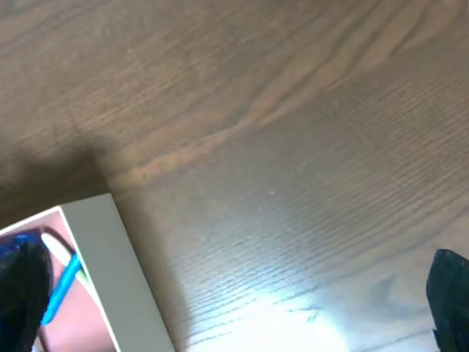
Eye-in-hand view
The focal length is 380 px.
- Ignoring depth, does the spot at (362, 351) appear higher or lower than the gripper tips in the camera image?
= lower
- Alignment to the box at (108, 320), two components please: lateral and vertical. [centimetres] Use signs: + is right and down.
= -10.4, 18.8
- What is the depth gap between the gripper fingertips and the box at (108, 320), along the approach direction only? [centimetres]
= 14.3
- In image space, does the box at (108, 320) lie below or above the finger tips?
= below
